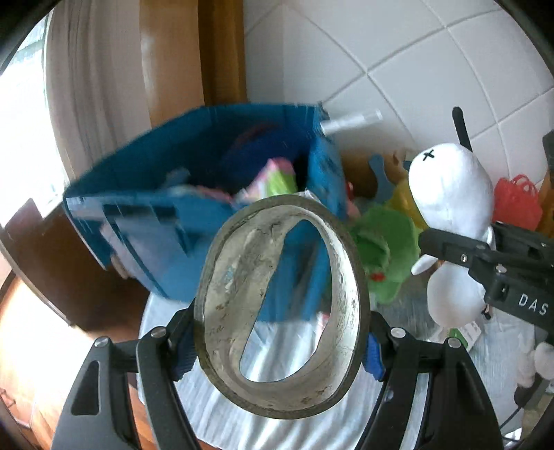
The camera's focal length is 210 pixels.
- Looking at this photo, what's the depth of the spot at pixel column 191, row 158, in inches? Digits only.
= 21.8
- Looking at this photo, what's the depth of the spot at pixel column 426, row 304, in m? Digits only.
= 0.372
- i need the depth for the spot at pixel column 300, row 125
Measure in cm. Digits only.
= 60.1
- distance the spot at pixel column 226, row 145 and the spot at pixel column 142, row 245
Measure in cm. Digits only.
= 53.8
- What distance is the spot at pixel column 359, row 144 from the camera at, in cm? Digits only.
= 69.9
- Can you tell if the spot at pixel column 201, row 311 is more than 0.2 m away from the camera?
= No
